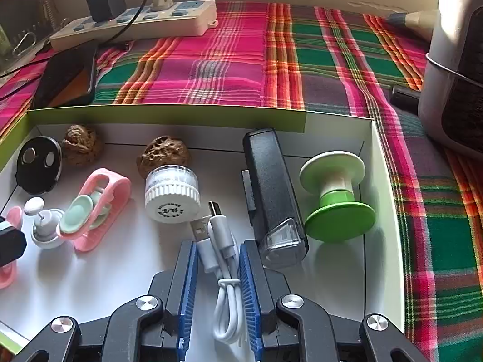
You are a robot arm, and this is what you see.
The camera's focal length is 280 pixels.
Toward the pink clip at x=117, y=192, how far does the white cap at x=170, y=188 need to go in each camera direction: left/right, up/down, forward/back? (Unit: inches)

1.3 inches left, then 0.1 inches down, then 0.8 inches forward.

In the robot's view, is the white cap at x=170, y=188 wider than 0.4 inches? True or false?

True.

